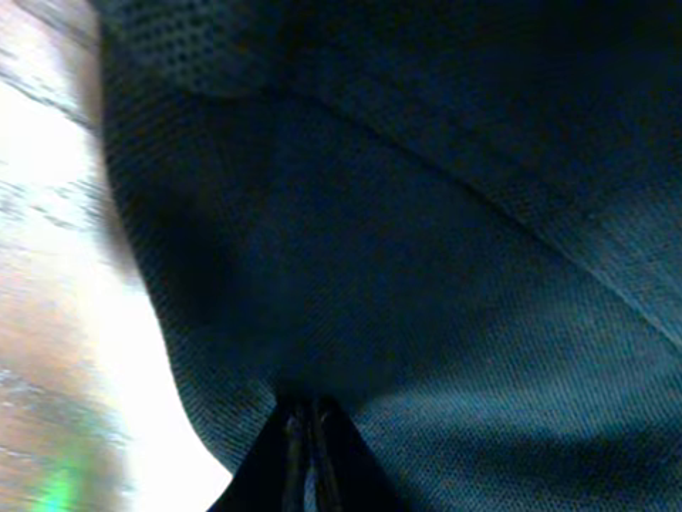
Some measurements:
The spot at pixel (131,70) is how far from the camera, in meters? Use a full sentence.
The spot at pixel (131,70) is at a depth of 0.054 meters.
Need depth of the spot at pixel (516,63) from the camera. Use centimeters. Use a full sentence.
In camera coordinates, the spot at pixel (516,63) has a depth of 6.3 centimeters.
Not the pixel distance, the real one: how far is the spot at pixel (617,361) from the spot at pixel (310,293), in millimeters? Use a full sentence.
As the crow flies, the spot at pixel (617,361) to the spot at pixel (310,293) is 63 millimeters.
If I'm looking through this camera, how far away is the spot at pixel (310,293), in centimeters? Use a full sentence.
The range from the camera to the spot at pixel (310,293) is 8.1 centimeters.
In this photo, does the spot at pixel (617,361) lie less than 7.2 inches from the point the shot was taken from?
yes
